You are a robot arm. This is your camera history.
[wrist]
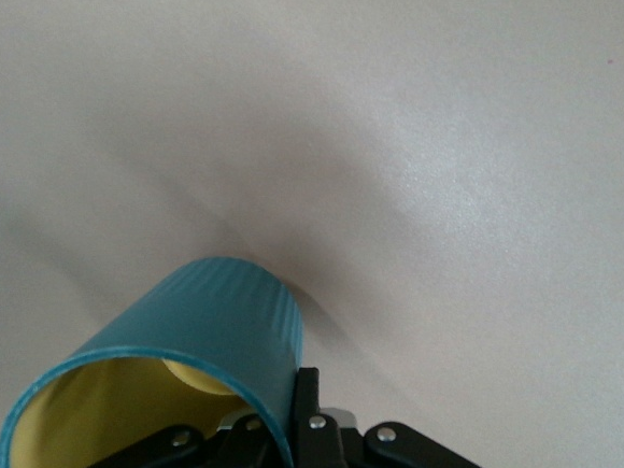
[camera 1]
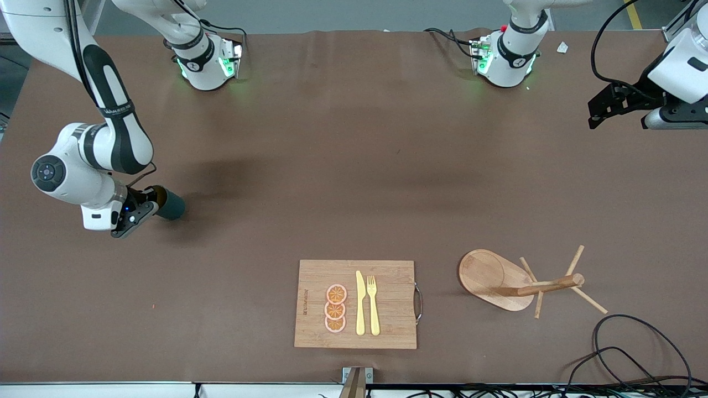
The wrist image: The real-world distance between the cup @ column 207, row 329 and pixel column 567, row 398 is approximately 20 centimetres.
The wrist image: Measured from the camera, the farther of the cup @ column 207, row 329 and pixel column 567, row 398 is pixel column 567, row 398.
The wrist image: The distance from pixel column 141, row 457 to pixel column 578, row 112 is 22 centimetres.
